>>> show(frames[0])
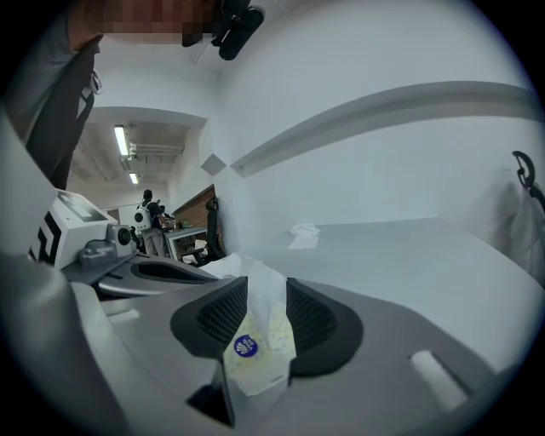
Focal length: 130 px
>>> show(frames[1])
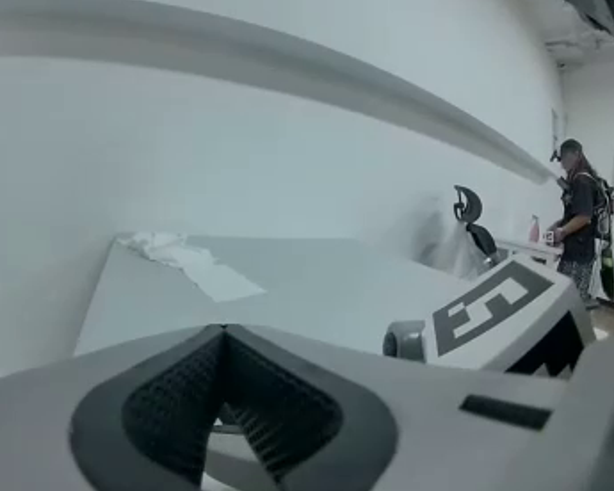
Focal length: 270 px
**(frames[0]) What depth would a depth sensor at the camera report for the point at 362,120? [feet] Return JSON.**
{"estimate_ft": 2.1}

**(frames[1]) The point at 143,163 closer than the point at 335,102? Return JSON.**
{"estimate": true}

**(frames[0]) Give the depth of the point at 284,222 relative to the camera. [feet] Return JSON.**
{"estimate_ft": 3.9}

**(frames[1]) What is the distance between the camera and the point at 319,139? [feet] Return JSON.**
{"estimate_ft": 3.6}

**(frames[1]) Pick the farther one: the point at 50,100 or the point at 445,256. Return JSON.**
{"estimate": "point at 445,256"}

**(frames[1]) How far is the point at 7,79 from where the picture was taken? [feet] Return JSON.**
{"estimate_ft": 1.3}

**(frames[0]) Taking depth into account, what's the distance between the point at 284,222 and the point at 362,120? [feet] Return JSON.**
{"estimate_ft": 3.3}

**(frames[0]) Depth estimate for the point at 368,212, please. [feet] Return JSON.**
{"estimate_ft": 2.4}

